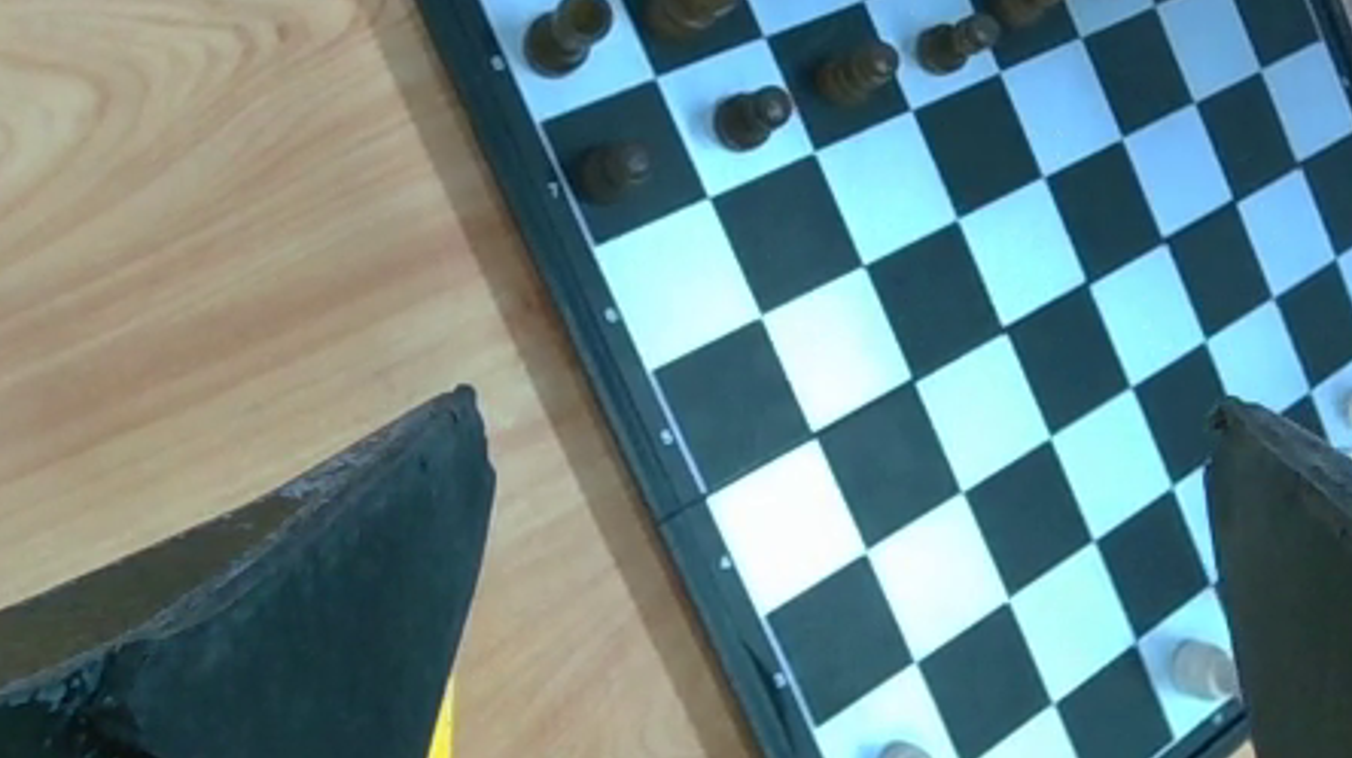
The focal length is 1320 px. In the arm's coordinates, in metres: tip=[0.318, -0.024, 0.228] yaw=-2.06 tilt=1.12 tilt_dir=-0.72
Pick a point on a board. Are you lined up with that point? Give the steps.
Board: at (921, 318)
Going straight down, the gripper lands at: (491, 465)
Offset right in the image ≈ 0.118 m
Offset up in the image ≈ 0.045 m
Image right, in the arm's axes = (cos(yaw), sin(yaw)) = (cos(-2.06), sin(-2.06)) = (-0.470, -0.883)
Image up, in the arm's axes = (-sin(yaw), cos(yaw)) = (0.883, -0.470)
Move = offset right · image right + offset up · image up = 0.118 · (-0.470, -0.883) + 0.045 · (0.883, -0.470) = (-0.016, -0.125) m
Target = tip + move = (0.318, -0.024) + (-0.016, -0.125) = (0.302, -0.149) m
Length of the move = √((-0.016)² + (-0.125)²) = 0.126 m
Lined up (within 0.02 m)? 0.126 ≥ 0.02, so no
